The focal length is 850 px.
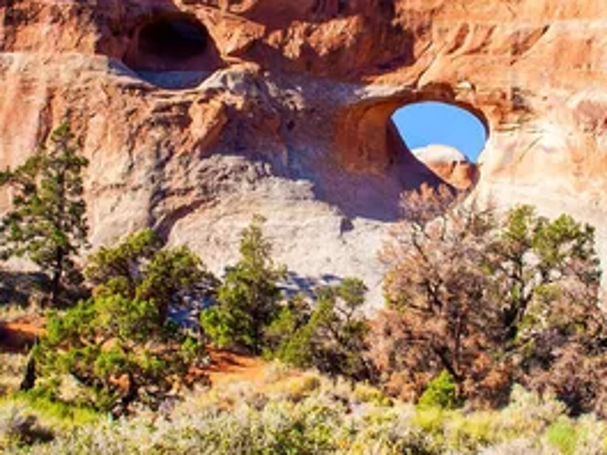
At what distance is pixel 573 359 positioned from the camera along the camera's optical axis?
17390 mm

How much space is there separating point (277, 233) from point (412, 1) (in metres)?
14.0

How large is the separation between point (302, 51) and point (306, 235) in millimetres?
10667

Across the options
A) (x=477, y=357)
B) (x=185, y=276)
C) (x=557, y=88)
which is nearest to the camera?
(x=477, y=357)

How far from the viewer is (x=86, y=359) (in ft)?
48.8

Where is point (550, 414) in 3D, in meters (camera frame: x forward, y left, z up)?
(12.66, -3.73, -2.82)

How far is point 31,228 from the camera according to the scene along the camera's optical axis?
28.2 m

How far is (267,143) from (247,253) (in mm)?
8480

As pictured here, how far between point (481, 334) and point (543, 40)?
809 inches

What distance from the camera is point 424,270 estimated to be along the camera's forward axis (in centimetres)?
1950

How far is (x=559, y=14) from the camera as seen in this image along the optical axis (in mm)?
35867

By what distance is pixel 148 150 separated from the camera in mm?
32795

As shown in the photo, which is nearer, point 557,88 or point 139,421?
point 139,421

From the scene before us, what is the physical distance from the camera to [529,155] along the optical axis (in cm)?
3477

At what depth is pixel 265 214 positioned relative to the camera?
3145 centimetres

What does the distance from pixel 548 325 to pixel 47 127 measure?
844 inches

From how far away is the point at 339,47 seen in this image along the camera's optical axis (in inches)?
1480

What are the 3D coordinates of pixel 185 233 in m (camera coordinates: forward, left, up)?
(31.14, 4.26, -0.19)

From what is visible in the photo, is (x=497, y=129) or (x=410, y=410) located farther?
(x=497, y=129)

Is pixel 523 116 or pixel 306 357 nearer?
pixel 306 357

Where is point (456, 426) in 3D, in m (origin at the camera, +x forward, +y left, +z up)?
(10.81, -1.96, -2.53)

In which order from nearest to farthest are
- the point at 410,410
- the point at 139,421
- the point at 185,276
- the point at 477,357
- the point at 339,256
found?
1. the point at 139,421
2. the point at 410,410
3. the point at 477,357
4. the point at 185,276
5. the point at 339,256

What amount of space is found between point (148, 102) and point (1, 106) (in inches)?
222
